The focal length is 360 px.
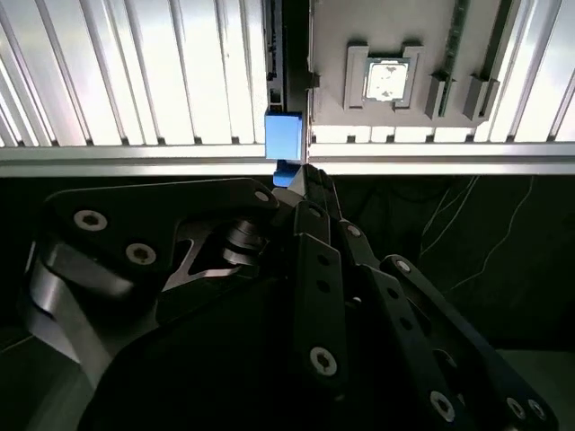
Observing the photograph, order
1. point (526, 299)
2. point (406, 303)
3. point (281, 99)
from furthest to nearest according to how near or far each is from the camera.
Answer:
1. point (526, 299)
2. point (281, 99)
3. point (406, 303)

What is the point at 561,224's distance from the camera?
1.401m

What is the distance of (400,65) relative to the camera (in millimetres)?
304

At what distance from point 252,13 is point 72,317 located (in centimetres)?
30.6

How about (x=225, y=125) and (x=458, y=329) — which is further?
(x=225, y=125)

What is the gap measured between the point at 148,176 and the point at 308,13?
290mm

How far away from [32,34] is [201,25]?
0.520 ft

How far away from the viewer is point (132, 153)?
385mm

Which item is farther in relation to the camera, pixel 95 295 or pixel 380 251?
pixel 380 251

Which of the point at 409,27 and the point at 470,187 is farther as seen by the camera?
the point at 470,187

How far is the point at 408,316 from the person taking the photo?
3.48 inches

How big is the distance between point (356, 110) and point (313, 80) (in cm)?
15.7

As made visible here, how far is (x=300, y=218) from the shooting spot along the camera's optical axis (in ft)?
0.375

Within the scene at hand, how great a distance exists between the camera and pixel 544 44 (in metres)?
0.308

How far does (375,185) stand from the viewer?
4.359 ft

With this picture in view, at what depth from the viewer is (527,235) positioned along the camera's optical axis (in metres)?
1.439

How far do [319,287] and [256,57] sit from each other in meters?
0.291

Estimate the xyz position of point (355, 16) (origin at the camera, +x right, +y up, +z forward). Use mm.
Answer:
(58, 165, 295)

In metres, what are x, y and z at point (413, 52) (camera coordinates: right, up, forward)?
(0.108, 0.137, 0.300)

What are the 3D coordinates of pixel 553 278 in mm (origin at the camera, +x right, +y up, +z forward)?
(1188, -289, 1560)

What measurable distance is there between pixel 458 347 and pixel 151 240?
8.6 centimetres

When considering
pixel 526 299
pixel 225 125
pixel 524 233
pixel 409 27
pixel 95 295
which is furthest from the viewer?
pixel 526 299

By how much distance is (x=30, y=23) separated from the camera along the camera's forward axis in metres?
0.319
